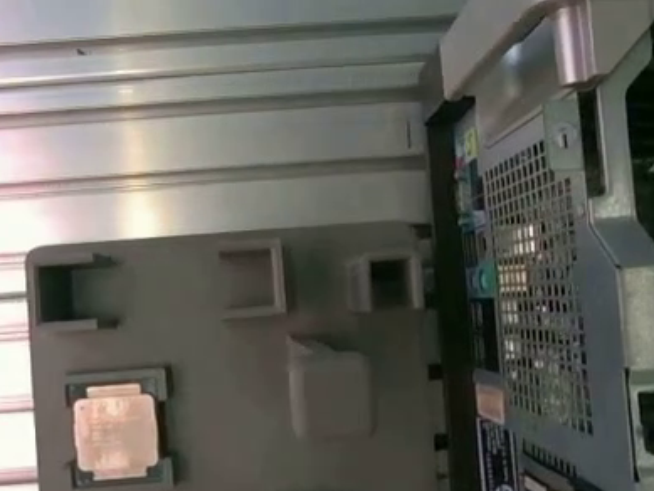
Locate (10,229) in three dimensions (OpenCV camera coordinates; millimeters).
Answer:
(-176, -9, 359)

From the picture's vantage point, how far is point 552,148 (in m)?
0.233

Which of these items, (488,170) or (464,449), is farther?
(464,449)

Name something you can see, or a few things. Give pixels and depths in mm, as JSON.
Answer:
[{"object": "cpu", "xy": [113, 427], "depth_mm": 336}, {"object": "post", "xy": [330, 384], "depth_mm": 226}, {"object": "plate", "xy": [217, 397], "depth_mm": 357}]

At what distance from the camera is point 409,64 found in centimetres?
38.9

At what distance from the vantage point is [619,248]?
22.2 cm

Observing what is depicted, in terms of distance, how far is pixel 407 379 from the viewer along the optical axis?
1.212ft

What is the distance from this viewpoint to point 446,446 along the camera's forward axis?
0.370 m

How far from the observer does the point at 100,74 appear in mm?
371

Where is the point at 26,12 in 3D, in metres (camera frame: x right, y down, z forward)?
(-0.171, -0.132, 0.369)

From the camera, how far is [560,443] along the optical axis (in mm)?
263

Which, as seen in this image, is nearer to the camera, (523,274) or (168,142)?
(523,274)

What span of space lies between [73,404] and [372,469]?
0.542 ft

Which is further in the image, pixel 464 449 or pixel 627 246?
pixel 464 449

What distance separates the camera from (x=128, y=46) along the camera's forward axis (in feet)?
1.227

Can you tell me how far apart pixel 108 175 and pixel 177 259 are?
62 mm

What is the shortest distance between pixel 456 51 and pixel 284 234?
0.131 meters

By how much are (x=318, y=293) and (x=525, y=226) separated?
126mm
